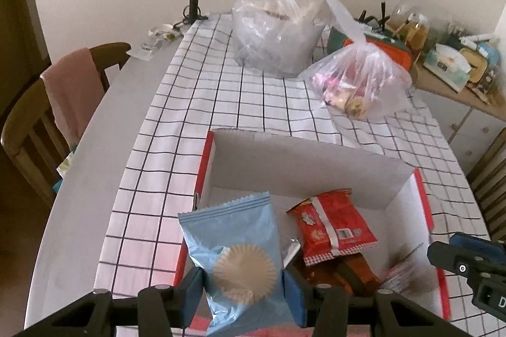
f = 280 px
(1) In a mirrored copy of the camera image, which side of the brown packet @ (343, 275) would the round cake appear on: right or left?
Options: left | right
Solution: right
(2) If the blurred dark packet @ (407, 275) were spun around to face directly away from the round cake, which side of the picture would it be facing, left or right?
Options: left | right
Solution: right
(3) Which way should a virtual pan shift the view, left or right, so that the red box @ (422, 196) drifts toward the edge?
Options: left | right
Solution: left
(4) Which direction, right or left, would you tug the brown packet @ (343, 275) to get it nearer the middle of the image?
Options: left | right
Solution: left
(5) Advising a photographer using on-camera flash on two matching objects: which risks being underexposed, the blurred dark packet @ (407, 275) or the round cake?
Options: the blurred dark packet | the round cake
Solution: the blurred dark packet
